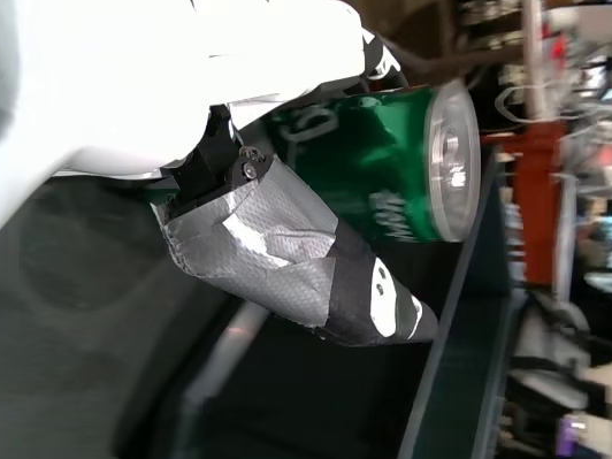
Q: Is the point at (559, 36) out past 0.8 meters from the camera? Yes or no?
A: yes
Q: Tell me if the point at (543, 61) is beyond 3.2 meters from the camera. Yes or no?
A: no
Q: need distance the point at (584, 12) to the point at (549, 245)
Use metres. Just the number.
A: 0.67
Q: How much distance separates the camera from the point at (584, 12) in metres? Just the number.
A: 1.24
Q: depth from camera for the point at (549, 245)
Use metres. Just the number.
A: 1.23
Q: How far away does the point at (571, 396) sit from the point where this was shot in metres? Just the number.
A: 1.53
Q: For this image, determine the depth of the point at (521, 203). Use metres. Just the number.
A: 1.21
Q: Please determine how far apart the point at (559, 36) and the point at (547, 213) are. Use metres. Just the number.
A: 0.58
